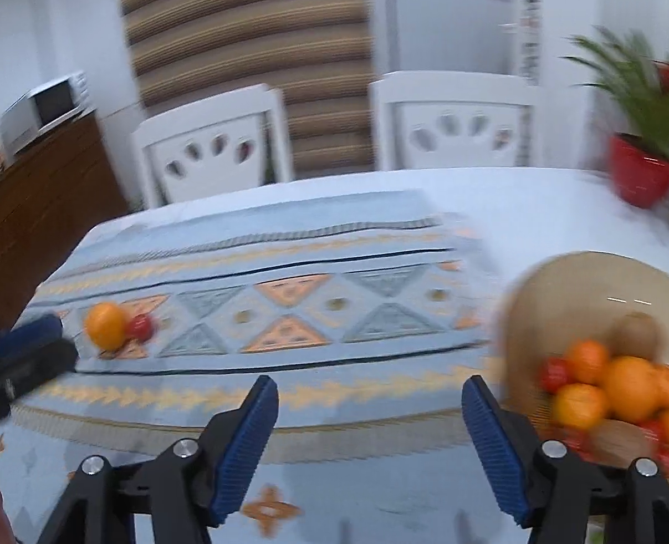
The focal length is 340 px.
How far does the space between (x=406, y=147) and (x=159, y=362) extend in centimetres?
57.8

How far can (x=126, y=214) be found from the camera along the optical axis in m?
1.749

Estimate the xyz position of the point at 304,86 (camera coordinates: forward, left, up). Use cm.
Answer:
(158.2, 17.2, 95.4)

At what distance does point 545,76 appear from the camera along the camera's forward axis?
601mm

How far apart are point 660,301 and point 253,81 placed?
1837 mm

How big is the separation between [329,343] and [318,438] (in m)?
0.091

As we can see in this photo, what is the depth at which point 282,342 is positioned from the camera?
0.315m

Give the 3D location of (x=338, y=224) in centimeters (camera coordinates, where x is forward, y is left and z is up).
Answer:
(45.6, -0.5, 6.3)

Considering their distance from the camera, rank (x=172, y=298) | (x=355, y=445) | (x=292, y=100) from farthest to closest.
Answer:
(x=292, y=100) → (x=172, y=298) → (x=355, y=445)

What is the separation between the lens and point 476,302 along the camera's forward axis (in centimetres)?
31.3

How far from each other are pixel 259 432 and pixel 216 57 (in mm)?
1883

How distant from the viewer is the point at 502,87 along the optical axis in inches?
22.45

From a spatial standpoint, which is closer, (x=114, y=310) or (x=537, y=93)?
(x=114, y=310)

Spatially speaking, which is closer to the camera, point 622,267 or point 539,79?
point 622,267

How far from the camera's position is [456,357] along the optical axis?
0.893 feet

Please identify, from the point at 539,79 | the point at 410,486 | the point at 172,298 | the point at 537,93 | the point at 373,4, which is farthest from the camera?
the point at 373,4

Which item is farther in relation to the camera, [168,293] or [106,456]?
[168,293]

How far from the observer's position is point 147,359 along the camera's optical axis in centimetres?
32.0

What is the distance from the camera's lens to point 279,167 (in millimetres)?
722

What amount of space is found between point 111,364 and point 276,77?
1645 millimetres

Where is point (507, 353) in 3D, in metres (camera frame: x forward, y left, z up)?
(0.224, -0.127, -0.059)

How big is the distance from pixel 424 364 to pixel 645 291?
248 mm

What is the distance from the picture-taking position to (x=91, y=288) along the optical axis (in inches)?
17.07
